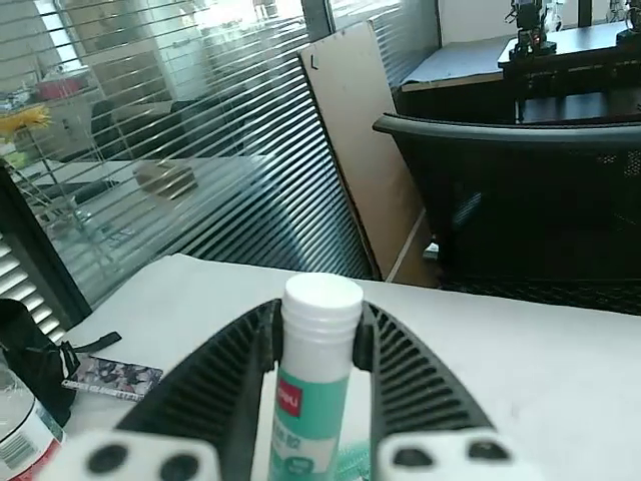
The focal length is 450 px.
1. Which one's nearer, the surface at <459, 429> or the card located at <111, 376>? Reply in plain English.
The surface at <459, 429>, it seems.
2. Which one's nearer, the bottle located at <22, 432> or the glue stick located at <315, 372>? Reply in plain English.
The glue stick, it seems.
3. Which one's nearer, the black bag located at <30, 346> or the surface at <393, 325>? Reply in plain English.
The surface at <393, 325>, it seems.
4. Which one's nearer, the surface at <302, 374> or the surface at <65, 159>? Reply in plain English.
The surface at <302, 374>, it seems.
5. Which one's nearer, the surface at <293, 404> or the surface at <480, 286>? Reply in plain English.
The surface at <293, 404>, it seems.
6. Distance of the surface at <350, 343> from the lens (inches)? Reply in plain English.
Close to 5.2 inches.
7. Please estimate how far the black bag located at <30, 346> lies from the card located at <111, 376>. (Unit: inches) Reply in plain English.
3.7 inches or so.
